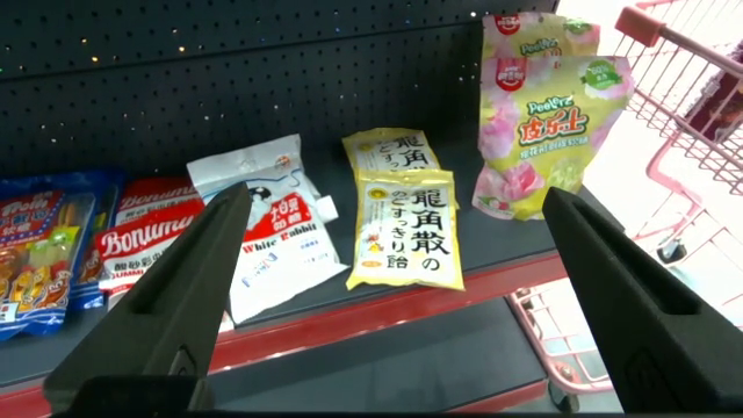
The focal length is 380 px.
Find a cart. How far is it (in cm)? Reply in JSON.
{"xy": [687, 73], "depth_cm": 46.2}
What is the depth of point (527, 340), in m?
0.81
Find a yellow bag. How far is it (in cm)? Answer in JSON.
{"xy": [406, 254], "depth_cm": 44.5}
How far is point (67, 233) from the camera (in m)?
0.46
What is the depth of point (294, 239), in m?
0.45
